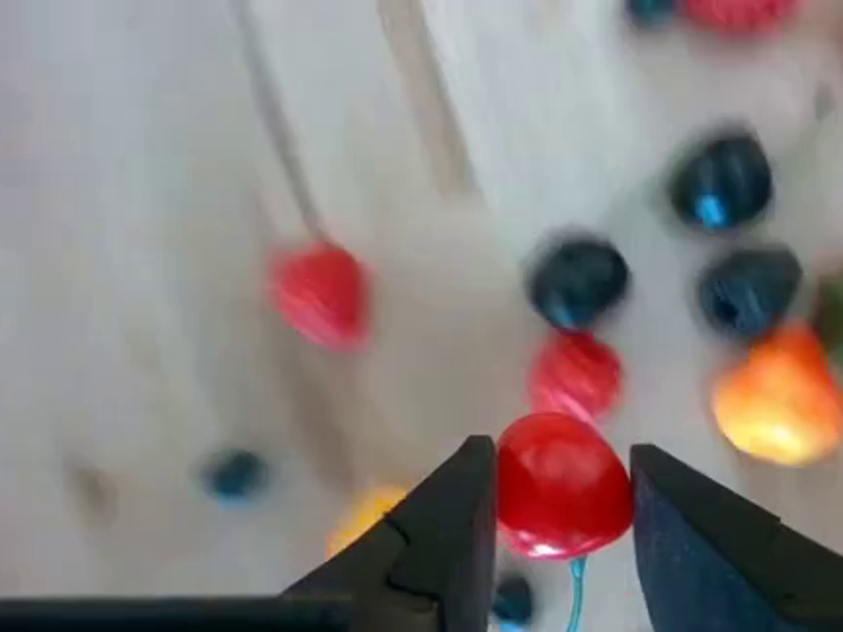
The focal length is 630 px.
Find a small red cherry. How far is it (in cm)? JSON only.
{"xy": [562, 484], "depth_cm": 10.2}
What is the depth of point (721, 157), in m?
0.151
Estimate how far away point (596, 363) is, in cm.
15.4
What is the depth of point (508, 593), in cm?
16.9
